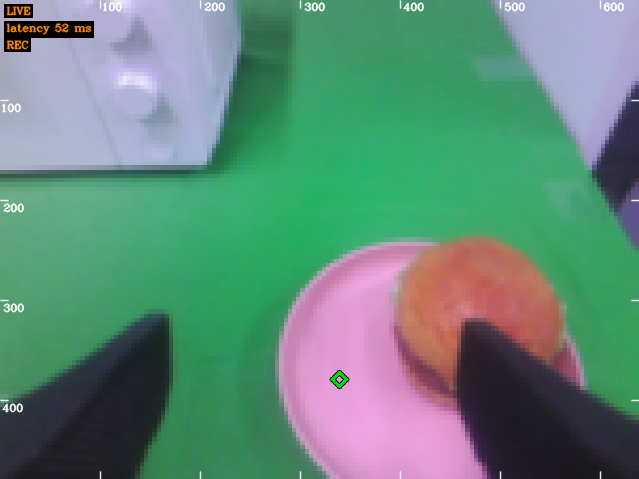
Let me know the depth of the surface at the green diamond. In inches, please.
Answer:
14.7 inches
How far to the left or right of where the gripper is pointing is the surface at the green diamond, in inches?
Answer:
0.7 inches to the right
